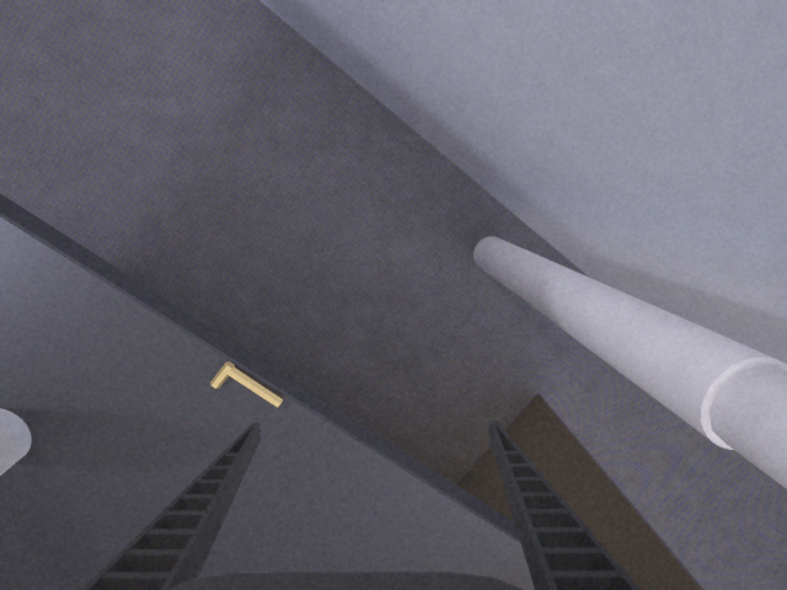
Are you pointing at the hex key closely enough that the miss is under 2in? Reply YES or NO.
NO

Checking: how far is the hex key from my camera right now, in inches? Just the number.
14.2

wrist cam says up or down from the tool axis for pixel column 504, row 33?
up

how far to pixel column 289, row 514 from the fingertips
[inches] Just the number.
11.8

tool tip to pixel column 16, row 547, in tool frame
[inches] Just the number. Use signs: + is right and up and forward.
[-12.8, -9.3, +6.5]

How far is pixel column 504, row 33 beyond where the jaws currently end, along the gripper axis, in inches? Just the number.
11.3

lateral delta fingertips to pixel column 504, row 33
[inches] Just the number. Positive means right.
+3.8

